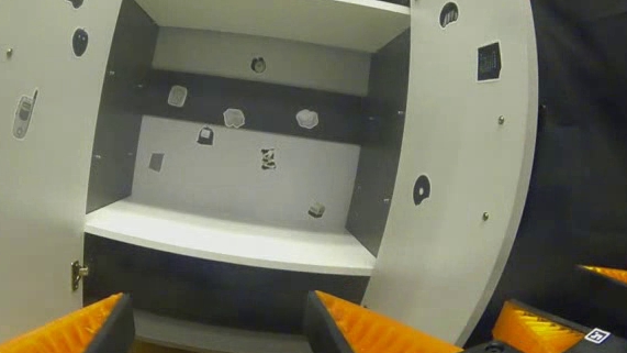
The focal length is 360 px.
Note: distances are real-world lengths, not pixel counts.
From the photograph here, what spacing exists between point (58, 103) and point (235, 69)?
46.0 cm

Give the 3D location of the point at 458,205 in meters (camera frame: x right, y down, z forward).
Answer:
(0.158, 0.038, 0.356)

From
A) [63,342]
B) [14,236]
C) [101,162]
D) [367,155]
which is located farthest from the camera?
[367,155]

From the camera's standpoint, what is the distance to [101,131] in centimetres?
50.8

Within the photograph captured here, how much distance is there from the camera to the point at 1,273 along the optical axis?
0.256 metres

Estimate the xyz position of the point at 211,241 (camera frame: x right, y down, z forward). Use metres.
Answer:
(-0.156, 0.120, 0.533)

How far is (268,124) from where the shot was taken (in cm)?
76.1

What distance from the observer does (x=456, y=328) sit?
30.2cm

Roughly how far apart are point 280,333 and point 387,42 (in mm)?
669

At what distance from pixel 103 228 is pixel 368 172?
499 mm

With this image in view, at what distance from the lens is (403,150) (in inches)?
20.23

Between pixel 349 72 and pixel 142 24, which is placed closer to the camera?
pixel 142 24

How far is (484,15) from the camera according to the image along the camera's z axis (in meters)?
0.314

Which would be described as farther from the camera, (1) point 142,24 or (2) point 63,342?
(1) point 142,24

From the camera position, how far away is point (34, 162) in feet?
0.996

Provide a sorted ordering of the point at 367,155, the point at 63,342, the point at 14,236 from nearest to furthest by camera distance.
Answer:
the point at 63,342 → the point at 14,236 → the point at 367,155

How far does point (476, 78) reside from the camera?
34.2 cm

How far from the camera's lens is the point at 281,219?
79.0 cm

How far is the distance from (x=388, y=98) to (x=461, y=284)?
426 millimetres

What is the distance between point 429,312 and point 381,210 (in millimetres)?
264

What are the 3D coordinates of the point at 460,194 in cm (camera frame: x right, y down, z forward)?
(16.0, 2.6, 35.6)

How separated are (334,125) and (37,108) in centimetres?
60.7

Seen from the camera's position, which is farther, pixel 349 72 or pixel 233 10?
pixel 349 72
